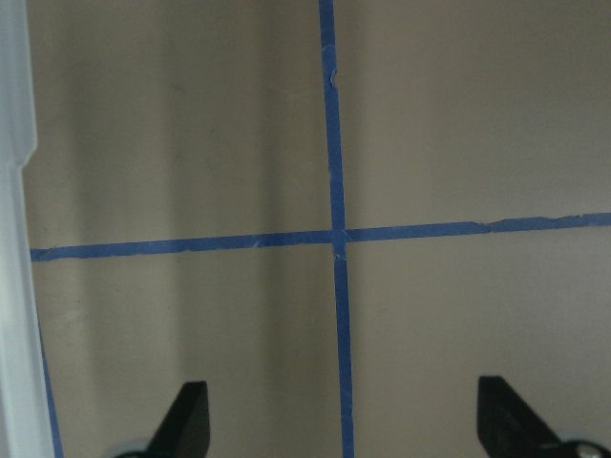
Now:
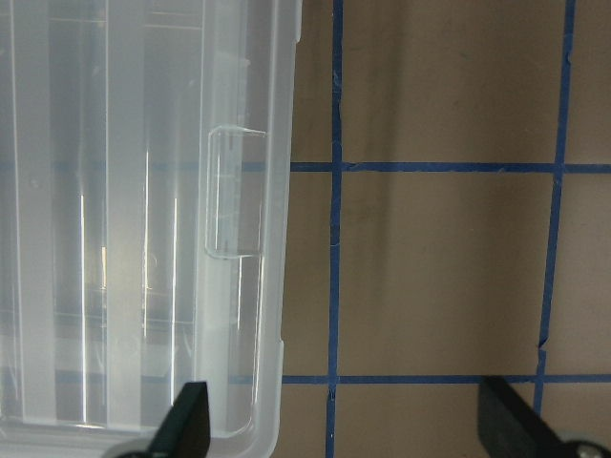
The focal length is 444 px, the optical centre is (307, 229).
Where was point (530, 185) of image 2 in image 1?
[301, 263]
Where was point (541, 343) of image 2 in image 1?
out of view
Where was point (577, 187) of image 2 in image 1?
[367, 261]
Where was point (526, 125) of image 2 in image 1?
[283, 180]
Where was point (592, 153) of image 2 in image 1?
[384, 212]
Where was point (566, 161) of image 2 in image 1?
[348, 226]
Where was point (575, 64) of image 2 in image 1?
[343, 88]
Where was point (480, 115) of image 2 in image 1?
[215, 171]
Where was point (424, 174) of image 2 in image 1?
[147, 257]
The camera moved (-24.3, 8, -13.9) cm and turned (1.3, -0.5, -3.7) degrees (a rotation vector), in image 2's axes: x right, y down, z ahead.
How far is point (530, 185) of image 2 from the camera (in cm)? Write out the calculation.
Match in image 1: (301, 263)
Lens distortion: small
Corrected for the turn = (301, 263) rotated by (-1.3, 0.5, 3.7) degrees = (302, 273)
Disparity in x = 302 - 530 = -228 px
Pixels from centre = 302 - 307 = -5 px
Depth = (focal length × move right - pixels from centre × move ahead) / disparity = (444 × (-24.3) - (-5) × (-13.9)) / (-228) = (-10789.2 - 69.5) / (-228) = -10858.7 / (-228) = 47.6 cm
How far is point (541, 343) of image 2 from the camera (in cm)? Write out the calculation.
Match in image 1: out of view, so can't triangulate
Depth ≈ 50.3 cm
